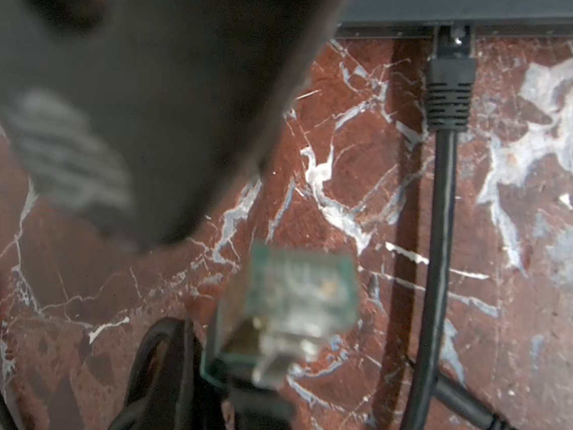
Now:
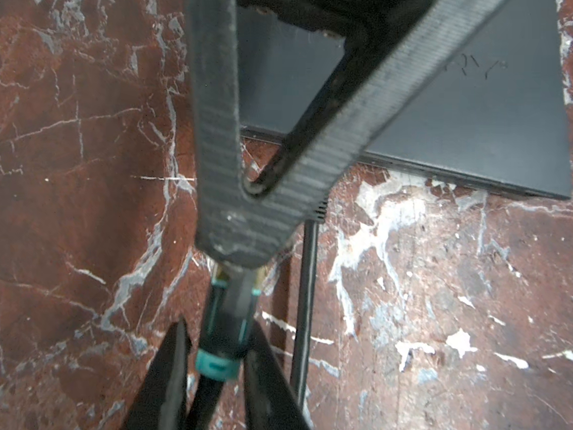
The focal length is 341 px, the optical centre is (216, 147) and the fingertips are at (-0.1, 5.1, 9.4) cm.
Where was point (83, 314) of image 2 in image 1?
[196, 248]
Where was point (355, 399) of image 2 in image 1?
[524, 344]
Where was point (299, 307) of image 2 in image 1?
[433, 236]
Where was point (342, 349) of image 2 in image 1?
[502, 285]
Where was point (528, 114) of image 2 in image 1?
out of view
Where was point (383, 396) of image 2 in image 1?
[570, 345]
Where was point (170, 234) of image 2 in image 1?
[268, 166]
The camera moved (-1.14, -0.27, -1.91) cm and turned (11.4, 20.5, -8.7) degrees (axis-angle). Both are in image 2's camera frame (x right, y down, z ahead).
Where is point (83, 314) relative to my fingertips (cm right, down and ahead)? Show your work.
In image 1: (196, 248)
Lens distortion: small
Without the rotation = (196, 248) rotated by (-11.4, -20.5, 8.7) degrees = (32, 328)
Parallax in x = 32 - 83 = -51 px
Pixels from centre = 32 - 216 = -184 px
Depth = (focal length * move right - pixels from centre * move ahead) / parallax = (341 * (-1.14) - (-184) * (-1.91)) / (-51) = (-388.74 - 351.44) / (-51) = -740.18 / (-51) = 14.5 cm
Right of the camera ~ -5.6 cm
Down from the camera ~ 6.7 cm
From the fingertips = (right, down, depth) - fingertips = (-5.6, 6.7, 14.5) - (-0.1, 5.1, 9.4) = (-5.5, 1.6, 5.1) cm
Between the fingers? no
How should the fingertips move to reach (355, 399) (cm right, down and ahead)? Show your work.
In image 1: (524, 344)
Lens distortion: small, but non-square pixels can throw off triangulation
Depth by eye ~ 14.0 cm
Right of the camera ~ 5.7 cm
Down from the camera ~ 9.7 cm
From the fingertips = (right, down, depth) - fingertips = (5.7, 9.7, 14.0) - (-0.1, 5.1, 9.4) = (5.8, 4.6, 4.6) cm
Between the fingers? no
